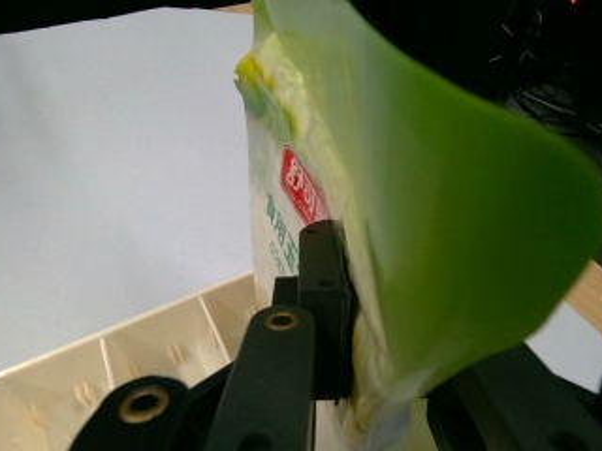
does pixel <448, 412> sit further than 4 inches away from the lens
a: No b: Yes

a

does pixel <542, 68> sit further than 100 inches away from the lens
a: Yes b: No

b

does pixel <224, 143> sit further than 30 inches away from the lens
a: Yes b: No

b

